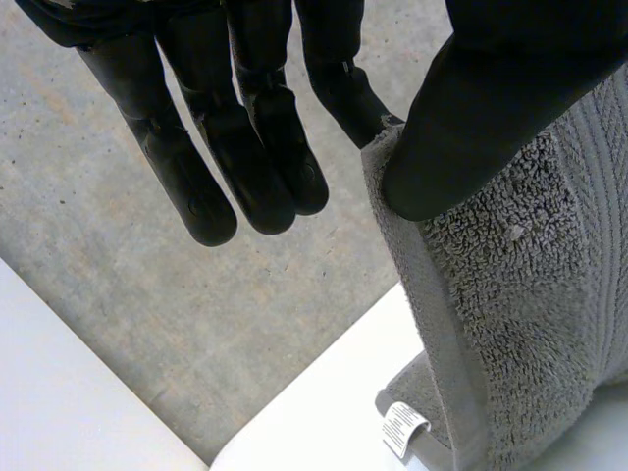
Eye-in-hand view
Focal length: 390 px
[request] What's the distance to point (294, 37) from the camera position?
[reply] 64.8 centimeters
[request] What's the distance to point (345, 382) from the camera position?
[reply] 51.1 centimeters
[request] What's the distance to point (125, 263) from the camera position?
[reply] 61.9 centimeters
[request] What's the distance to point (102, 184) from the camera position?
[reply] 61.2 centimeters
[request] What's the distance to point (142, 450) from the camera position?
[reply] 51.7 centimeters
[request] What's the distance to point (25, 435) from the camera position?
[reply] 38.8 centimeters
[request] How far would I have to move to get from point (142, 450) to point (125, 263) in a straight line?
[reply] 27.8 centimeters
